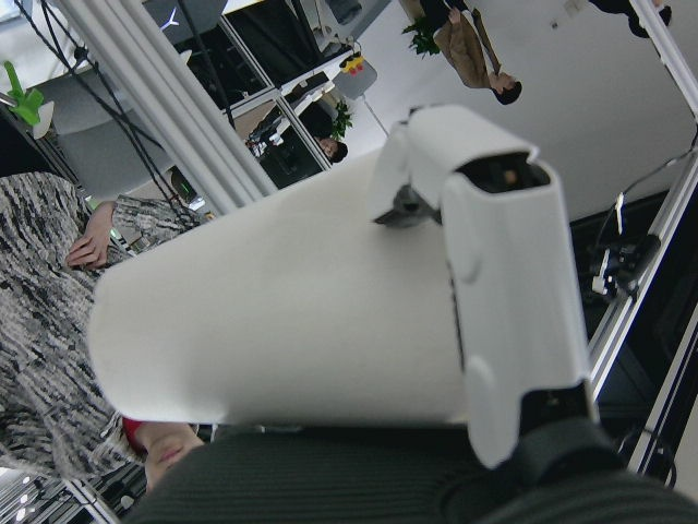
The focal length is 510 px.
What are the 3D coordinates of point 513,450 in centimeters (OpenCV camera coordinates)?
(2.6, 3.0, 8.2)

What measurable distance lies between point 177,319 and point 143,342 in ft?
0.054

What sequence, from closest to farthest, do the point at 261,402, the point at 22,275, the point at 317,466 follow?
the point at 317,466 → the point at 261,402 → the point at 22,275

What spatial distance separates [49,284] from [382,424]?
46.13 inches

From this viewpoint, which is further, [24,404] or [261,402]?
[24,404]

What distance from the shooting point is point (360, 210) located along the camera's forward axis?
0.388 ft

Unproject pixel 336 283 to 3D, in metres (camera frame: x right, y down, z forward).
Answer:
(-0.003, 0.004, 0.116)

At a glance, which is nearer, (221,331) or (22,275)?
(221,331)

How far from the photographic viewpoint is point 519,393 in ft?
0.261

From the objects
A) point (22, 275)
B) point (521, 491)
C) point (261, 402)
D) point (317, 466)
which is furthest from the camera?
point (22, 275)

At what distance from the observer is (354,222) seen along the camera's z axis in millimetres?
118

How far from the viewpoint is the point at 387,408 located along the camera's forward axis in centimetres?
11.5

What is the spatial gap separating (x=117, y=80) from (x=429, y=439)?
0.467m

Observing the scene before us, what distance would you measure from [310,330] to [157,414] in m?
0.095

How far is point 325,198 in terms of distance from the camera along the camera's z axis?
127 mm

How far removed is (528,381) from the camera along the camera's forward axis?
0.079 metres

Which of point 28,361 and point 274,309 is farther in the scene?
point 28,361

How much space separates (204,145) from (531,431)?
0.446 meters

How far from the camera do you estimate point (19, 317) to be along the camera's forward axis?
1.054m

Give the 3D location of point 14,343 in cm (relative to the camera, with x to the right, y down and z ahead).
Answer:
(-69.8, 16.1, 104.8)

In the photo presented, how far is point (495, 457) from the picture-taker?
8.5 cm

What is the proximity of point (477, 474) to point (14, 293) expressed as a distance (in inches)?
47.05

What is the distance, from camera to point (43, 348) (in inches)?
42.21
